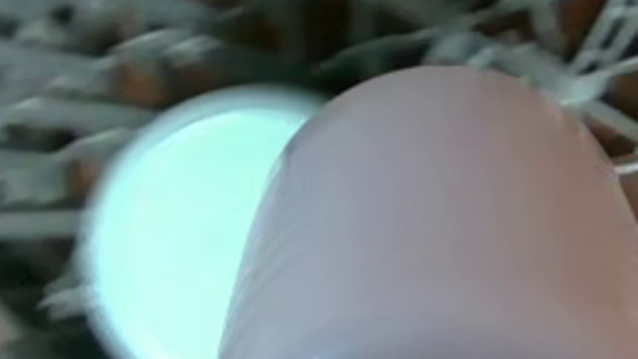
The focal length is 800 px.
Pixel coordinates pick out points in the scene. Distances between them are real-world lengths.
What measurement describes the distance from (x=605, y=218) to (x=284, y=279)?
43 mm

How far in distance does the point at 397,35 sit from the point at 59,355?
20.1cm

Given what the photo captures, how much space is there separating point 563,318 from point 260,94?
0.185 metres

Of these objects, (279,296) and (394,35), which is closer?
(279,296)

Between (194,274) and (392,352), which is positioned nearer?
(392,352)

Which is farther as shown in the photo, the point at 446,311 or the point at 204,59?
the point at 204,59

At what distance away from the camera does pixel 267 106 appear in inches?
9.87

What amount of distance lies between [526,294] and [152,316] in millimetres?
182

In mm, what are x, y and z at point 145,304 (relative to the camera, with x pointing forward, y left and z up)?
(247, 50, -37)

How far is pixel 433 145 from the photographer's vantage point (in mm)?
111

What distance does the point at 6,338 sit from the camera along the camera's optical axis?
367 millimetres

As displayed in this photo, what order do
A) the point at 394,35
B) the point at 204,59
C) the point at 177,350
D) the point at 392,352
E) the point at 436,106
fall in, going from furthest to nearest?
the point at 204,59, the point at 394,35, the point at 177,350, the point at 436,106, the point at 392,352

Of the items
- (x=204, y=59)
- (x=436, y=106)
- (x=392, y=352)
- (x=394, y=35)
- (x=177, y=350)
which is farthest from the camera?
(x=204, y=59)

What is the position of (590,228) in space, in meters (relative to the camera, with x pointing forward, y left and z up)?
(0.098, -0.035, -0.006)

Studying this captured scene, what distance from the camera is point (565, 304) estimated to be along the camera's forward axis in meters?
0.080

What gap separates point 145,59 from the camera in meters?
0.394

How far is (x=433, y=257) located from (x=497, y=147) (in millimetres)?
31

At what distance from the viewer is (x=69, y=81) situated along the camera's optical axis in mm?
413

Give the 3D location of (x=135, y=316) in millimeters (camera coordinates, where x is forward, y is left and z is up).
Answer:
(247, 52, -41)

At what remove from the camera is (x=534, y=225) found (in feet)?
0.307

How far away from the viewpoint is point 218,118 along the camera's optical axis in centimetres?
25.1

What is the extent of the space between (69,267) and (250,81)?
0.441 feet

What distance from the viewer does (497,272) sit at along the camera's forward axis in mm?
83
